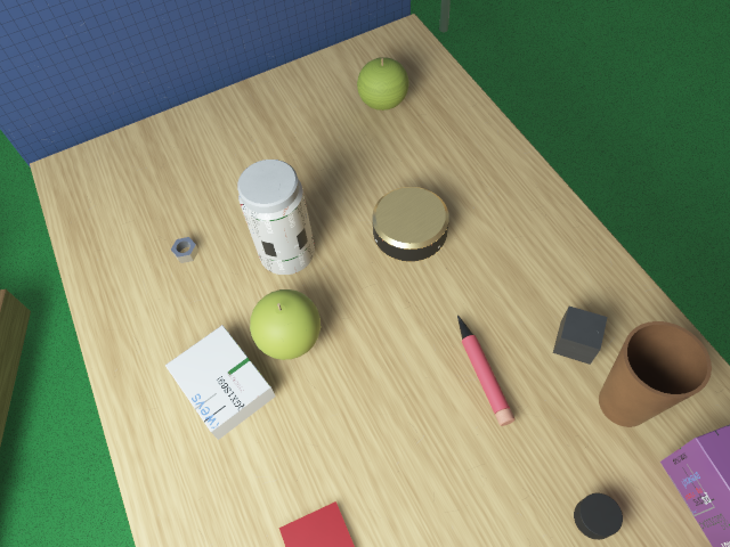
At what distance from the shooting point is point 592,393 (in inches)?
24.08

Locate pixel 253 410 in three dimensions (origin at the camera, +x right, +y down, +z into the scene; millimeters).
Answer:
(-111, 137, 610)

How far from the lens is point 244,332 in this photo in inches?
26.03

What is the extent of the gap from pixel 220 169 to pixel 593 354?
488 millimetres

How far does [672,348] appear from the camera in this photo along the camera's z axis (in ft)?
1.783

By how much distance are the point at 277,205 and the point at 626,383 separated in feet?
1.128

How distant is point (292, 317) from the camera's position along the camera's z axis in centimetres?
59.6

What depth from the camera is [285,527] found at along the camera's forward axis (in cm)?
55.3

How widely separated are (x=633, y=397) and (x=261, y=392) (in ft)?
1.087

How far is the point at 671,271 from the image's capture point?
1.506 metres

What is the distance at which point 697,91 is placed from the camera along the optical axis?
1.799 metres

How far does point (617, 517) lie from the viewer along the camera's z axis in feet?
1.747

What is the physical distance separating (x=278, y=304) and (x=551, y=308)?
0.288 metres

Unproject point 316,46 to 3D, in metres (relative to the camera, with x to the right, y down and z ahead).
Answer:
(-0.073, -0.338, 0.916)

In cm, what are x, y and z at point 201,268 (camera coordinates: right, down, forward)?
(-19.0, -0.6, 70.5)

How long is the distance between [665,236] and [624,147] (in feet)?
0.965

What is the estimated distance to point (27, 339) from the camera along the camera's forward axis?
1487 mm
